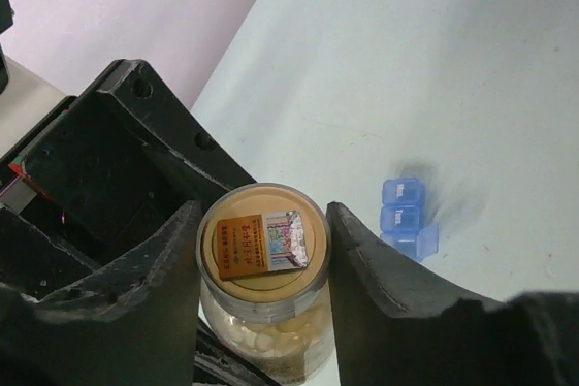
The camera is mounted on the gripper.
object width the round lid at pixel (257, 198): 3.4 cm
